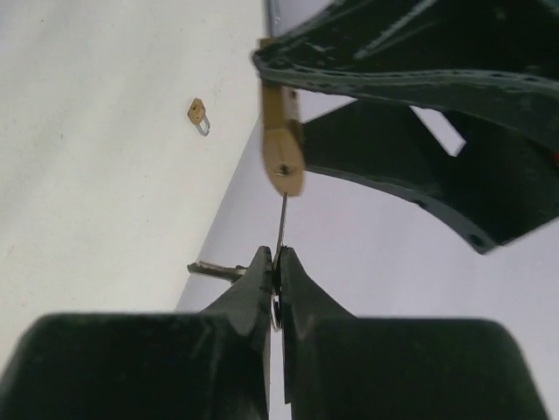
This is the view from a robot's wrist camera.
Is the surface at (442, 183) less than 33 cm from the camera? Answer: Yep
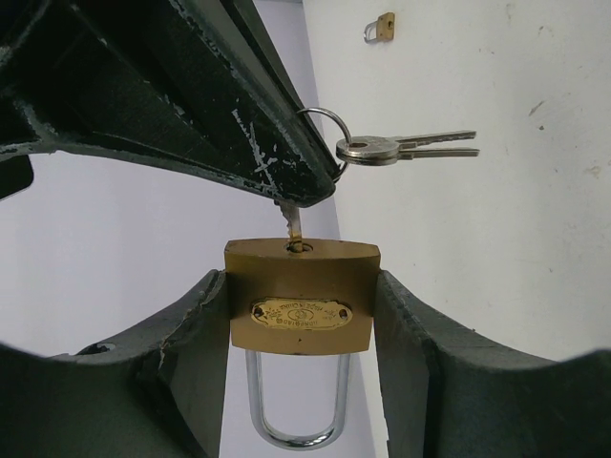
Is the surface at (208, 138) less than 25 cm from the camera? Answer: Yep
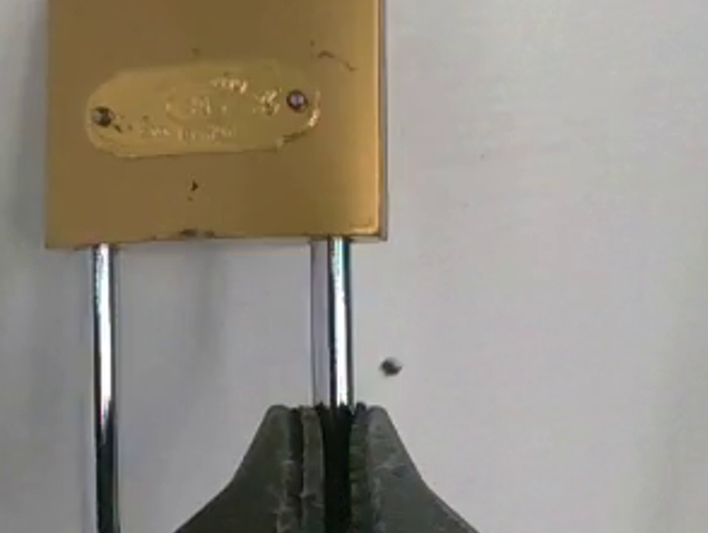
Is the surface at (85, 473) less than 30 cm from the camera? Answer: Yep
